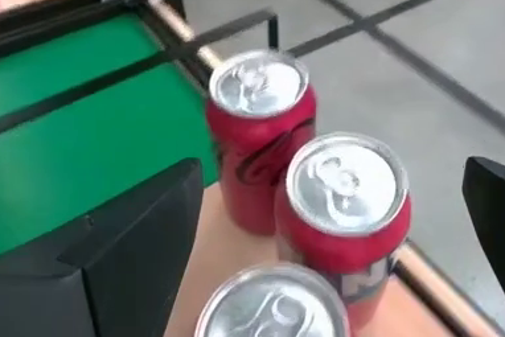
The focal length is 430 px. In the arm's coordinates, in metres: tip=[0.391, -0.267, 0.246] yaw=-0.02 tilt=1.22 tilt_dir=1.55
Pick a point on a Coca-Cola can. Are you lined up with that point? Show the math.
Coca-Cola can: at (276, 307)
Spot straight below the gripper: (331, 305)
Gap right in the picture ~ -0.020 m
Gap up in the picture ~ 0.000 m
Picture right, in the arm's axes = (cos(yaw), sin(yaw)) = (cos(-0.02), sin(-0.02)) = (1.000, -0.020)
Picture up, in the arm's axes = (-sin(yaw), cos(yaw)) = (0.020, 1.000)
Move = gap right * picture right + gap up * picture up = -0.020 * (1.000, -0.020) + 0.000 * (0.020, 1.000) = (-0.020, 0.000) m
Target = tip + move = (0.391, -0.267) + (-0.020, 0.000) = (0.371, -0.267) m
Length of the move = sqrt((-0.020)**2 + 0.000**2) = 0.02000 m
Lined up (within 0.02 m)? 0.02000 >= 0.02, so no
